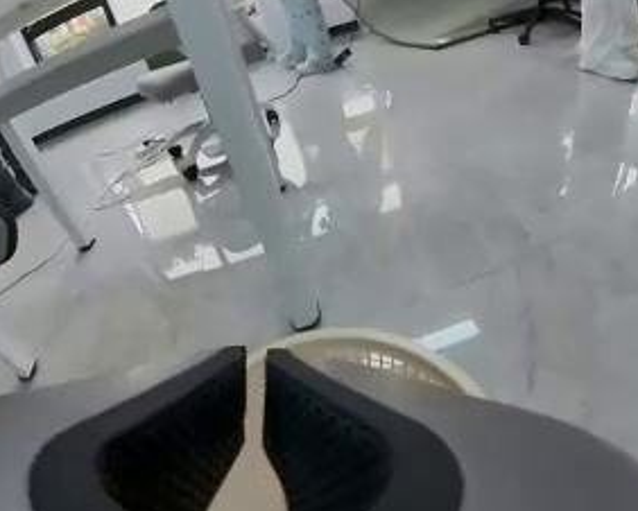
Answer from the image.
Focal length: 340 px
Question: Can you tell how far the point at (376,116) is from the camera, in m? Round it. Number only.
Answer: 1.32

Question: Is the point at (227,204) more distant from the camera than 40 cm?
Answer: Yep.

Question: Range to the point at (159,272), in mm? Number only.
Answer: 895

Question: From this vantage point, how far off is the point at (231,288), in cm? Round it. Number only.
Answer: 81

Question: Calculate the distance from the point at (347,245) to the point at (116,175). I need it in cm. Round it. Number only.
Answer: 131

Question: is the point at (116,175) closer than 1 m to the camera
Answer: Nope.

